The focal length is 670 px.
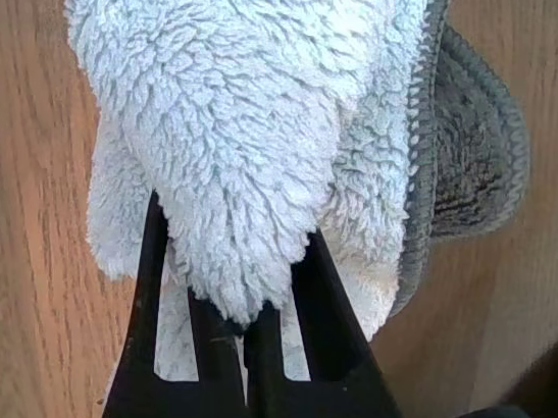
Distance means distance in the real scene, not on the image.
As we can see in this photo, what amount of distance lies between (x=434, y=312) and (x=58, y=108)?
0.33m

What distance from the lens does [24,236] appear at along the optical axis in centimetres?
47.8

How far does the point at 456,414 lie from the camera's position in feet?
1.97

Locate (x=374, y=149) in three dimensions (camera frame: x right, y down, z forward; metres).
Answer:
(0.016, -0.011, 0.125)

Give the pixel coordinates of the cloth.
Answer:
(249, 89)

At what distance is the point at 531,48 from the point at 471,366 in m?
0.26

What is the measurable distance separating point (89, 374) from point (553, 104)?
0.41 m

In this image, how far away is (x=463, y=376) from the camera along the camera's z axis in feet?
1.92

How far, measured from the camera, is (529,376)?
594 mm

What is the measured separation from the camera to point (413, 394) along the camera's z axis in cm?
58.8

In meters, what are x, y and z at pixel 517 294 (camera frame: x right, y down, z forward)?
(0.182, 0.067, 0.559)

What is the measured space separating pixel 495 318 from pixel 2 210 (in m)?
0.40

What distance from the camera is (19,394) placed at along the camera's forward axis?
1.760 feet

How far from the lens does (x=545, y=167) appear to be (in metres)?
0.52

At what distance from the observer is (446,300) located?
21.76 inches
